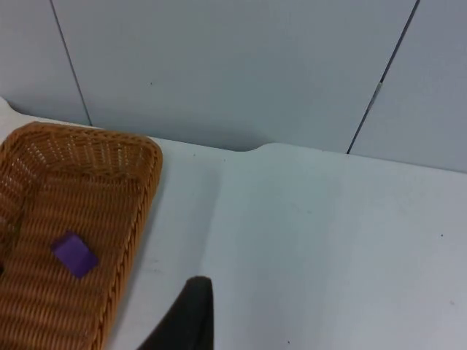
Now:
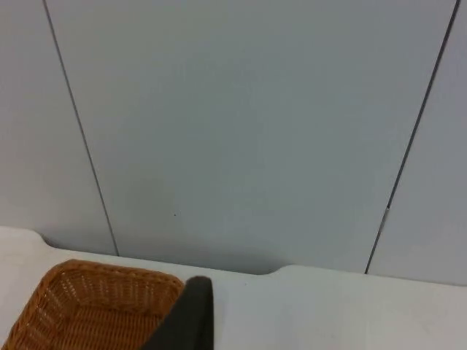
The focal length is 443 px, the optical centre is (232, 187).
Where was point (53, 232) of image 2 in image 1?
[19, 97]
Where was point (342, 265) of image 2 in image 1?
[325, 144]
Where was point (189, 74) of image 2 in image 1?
out of view
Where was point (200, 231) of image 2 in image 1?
[178, 102]
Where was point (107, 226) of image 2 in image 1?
[77, 92]
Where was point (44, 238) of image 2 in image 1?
[11, 103]
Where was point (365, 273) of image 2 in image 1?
[348, 153]
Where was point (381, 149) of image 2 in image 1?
[384, 10]
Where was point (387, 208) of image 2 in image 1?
[379, 83]
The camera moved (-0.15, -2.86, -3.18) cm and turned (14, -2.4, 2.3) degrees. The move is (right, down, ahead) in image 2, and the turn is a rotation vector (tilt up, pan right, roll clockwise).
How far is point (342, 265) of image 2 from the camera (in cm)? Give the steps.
Same point in image 1: (325, 144)
Lens distortion: small
Without the rotation = (325, 144) rotated by (-14, 2.4, -2.3) degrees = (346, 249)
Disparity in y = 249 − 265 = -16 px
Pixels from centre = 249 − 187 = 62 px
Depth = (focal length × move down − pixels from centre × move ahead) / disparity = (443 × (-2.86) − 62 × (-3.18)) / (-16) = (-1266.98 − (-197.16)) / (-16) = -1069.82 / (-16) = 66.9 cm
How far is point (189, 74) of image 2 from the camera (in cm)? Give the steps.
Same point in image 1: out of view, so can't triangulate
Depth ≈ 49.3 cm
